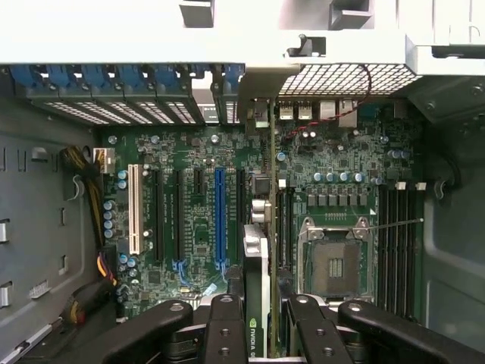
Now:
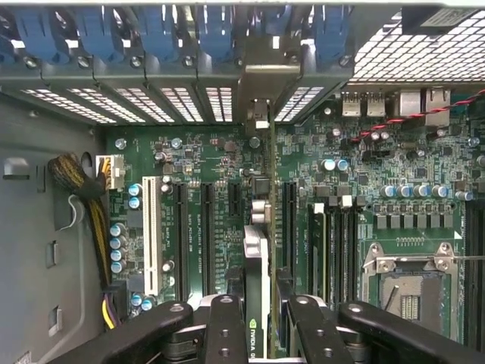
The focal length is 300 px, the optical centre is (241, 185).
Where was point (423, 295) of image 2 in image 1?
[346, 258]
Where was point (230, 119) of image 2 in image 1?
[194, 121]
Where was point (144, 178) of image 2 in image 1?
[129, 165]
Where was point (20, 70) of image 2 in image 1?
[46, 92]
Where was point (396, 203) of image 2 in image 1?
[324, 186]
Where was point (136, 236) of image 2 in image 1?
[124, 210]
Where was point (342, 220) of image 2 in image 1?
[281, 199]
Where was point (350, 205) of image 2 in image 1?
[284, 186]
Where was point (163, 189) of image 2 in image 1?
[144, 174]
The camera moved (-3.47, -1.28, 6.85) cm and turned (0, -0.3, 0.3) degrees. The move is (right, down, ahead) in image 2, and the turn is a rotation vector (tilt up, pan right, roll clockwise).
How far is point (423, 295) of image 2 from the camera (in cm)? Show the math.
In image 1: (346, 258)
Lens distortion: small
With the camera's turn undone = (346, 258) rotated by (0, 0.3, -0.3) degrees = (348, 258)
Disparity in x = 348 - 423 = -75 px
Pixels from centre = 348 - 241 = 107 px
Depth = (focal length * move right - pixels from centre * move ahead) / disparity = (300 * (-3.47) - 107 * 6.85) / (-75) = (-1041 - 732.95) / (-75) = -1773.95 / (-75) = 23.7 cm
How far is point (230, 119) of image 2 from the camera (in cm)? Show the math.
In image 1: (194, 121)
Lens distortion: small
With the camera's turn undone = (194, 121) rotated by (0, 0.3, -0.3) degrees = (195, 121)
Disparity in x = 195 - 230 = -35 px
Pixels from centre = 195 - 241 = -46 px
Depth = (focal length * move right - pixels from centre * move ahead) / disparity = (300 * (-3.47) - (-46) * 6.85) / (-35) = (-1041 - (-315.1)) / (-35) = -725.9 / (-35) = 20.7 cm
